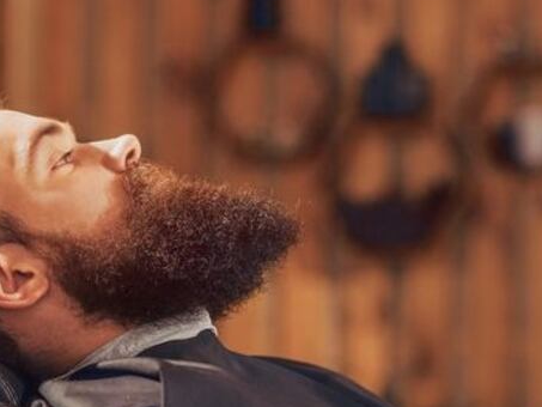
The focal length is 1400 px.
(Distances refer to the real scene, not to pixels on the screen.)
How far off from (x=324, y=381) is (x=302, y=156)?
94.6 inches

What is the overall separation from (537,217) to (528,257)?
121 millimetres

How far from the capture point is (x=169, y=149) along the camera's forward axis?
163 inches

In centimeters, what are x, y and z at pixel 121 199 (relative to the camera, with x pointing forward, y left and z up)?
(157, 17, 0)

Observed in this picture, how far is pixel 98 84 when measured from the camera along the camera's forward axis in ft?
13.7

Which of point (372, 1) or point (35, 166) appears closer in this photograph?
point (35, 166)

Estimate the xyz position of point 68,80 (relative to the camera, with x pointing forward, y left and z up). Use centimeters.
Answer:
(417, 60, 37)

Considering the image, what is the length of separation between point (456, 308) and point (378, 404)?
239 cm

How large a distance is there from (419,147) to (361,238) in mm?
313

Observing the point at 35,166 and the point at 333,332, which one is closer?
the point at 35,166

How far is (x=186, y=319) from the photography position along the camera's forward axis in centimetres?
157

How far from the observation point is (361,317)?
13.4 ft

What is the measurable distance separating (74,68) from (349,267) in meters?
1.01

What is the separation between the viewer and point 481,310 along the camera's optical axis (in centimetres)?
407

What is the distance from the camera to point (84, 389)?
4.71 ft

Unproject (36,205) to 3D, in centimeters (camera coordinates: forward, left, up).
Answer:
(152, 26, 0)

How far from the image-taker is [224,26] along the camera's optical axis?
4161 millimetres

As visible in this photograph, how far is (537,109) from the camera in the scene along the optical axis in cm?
405

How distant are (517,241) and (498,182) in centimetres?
18

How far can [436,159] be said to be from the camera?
13.4 ft

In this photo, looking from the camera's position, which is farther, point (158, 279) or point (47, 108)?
point (47, 108)
